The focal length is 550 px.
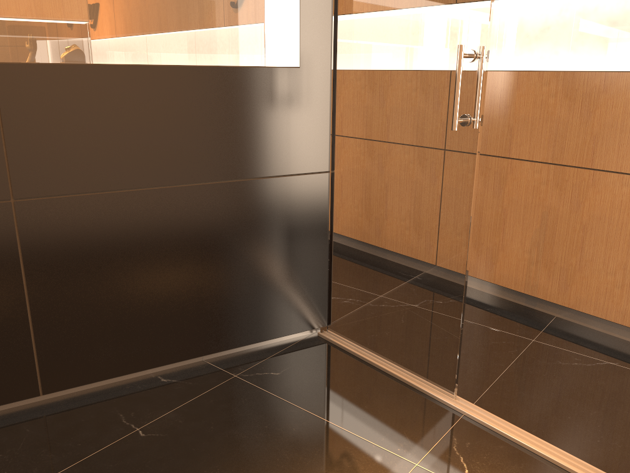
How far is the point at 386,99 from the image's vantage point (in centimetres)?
249

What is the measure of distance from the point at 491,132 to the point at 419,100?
4.26 ft

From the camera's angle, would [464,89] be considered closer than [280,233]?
Yes

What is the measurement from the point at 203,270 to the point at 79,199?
65 cm

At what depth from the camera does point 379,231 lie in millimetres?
2677

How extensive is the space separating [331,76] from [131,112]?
38.9 inches

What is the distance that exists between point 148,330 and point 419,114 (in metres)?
1.58

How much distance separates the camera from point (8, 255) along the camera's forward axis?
2.23 meters

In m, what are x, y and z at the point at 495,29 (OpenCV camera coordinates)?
(1.09, -1.24, 3.34)

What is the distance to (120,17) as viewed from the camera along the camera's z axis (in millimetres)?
2216

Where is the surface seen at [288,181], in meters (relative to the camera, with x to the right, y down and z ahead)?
(-0.13, -0.28, 2.78)

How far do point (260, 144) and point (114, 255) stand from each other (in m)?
0.84

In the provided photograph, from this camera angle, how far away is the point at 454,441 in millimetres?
2245

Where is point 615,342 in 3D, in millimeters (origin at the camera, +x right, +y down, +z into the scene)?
(1679, 592, 3090)

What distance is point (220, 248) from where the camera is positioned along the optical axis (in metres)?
2.68

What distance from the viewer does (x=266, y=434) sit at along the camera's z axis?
2.27 m

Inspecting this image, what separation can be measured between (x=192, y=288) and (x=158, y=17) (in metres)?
1.22

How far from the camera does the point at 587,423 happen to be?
2.37 metres

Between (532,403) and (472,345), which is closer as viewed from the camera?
(532,403)

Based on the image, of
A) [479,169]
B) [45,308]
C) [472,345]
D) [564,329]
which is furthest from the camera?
[479,169]

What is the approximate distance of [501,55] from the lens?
3337mm

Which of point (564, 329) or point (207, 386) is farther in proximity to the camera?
point (564, 329)

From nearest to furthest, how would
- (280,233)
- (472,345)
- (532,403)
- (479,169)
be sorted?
(532,403), (280,233), (472,345), (479,169)
